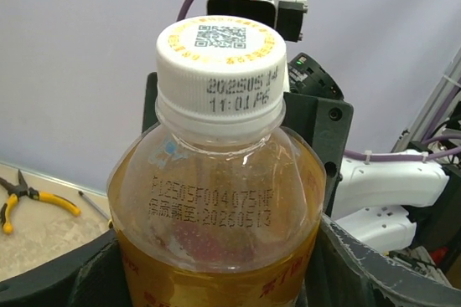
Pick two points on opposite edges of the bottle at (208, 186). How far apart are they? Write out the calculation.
Real size ≈ 6.3 cm
Endpoints: (108, 186), (323, 186)
Apparent size = 323 - 108 = 215 px
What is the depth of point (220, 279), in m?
0.091
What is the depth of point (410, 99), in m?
0.649
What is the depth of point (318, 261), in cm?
11.5
